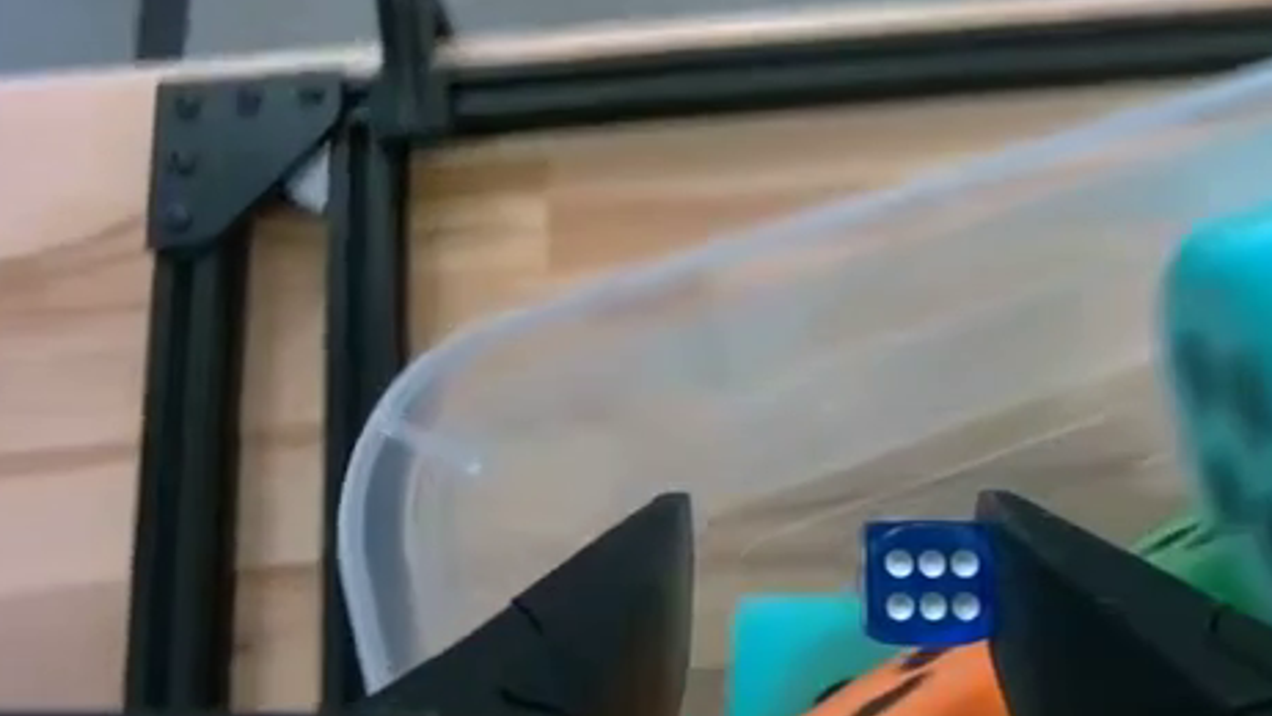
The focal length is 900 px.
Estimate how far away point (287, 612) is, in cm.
27.3
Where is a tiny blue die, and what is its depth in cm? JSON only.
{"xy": [931, 585], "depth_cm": 10.1}
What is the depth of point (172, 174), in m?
0.285
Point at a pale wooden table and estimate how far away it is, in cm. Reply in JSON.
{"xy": [9, 304], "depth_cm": 29.4}
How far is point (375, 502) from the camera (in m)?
0.277
